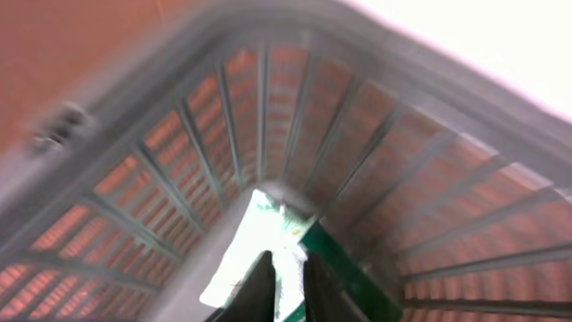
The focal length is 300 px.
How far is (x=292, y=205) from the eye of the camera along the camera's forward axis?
0.376 meters

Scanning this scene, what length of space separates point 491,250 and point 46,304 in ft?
1.025

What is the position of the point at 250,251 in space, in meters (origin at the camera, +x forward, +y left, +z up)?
(0.335, 0.039, -0.100)

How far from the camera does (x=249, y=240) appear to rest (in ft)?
1.116

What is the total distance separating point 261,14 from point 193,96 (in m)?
0.069

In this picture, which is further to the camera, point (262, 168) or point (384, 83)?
point (262, 168)

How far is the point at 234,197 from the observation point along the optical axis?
1.195ft

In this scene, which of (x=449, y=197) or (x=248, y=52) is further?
(x=449, y=197)

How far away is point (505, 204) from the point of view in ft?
0.679

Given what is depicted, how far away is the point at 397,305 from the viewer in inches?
13.10

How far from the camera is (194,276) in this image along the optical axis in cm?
33.3

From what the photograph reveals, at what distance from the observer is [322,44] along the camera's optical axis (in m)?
0.202

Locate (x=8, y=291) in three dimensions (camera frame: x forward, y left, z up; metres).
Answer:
(0.143, 0.133, -0.063)

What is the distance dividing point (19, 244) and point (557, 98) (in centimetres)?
51.9

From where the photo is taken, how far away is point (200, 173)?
0.259 metres

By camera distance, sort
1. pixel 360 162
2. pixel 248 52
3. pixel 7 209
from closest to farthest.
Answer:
pixel 7 209, pixel 248 52, pixel 360 162

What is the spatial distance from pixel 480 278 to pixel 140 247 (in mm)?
282

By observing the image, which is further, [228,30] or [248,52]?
[248,52]

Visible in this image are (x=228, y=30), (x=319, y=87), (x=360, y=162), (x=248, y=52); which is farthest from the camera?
(x=360, y=162)

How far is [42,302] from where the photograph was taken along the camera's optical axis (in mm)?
169

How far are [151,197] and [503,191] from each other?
0.798ft

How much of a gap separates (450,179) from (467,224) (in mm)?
49

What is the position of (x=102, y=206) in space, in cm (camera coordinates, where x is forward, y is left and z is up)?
(17.2, 10.6, -2.6)
